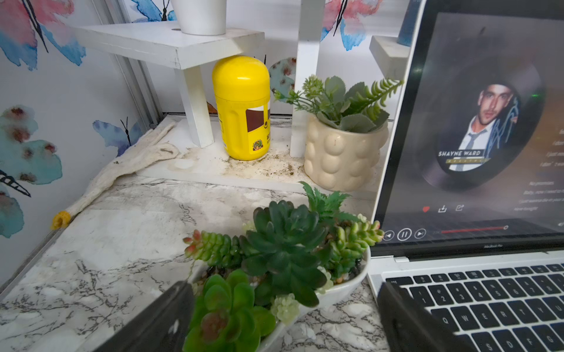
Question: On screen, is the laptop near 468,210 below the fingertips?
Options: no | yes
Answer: no

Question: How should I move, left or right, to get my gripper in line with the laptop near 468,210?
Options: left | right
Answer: right

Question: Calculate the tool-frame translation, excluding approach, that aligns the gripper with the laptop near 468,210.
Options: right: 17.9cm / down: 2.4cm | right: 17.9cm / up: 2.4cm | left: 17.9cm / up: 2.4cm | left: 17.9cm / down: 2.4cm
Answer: right: 17.9cm / down: 2.4cm

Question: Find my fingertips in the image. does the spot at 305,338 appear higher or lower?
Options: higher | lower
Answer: lower

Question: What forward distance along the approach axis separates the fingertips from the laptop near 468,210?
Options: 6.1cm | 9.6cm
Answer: 9.6cm

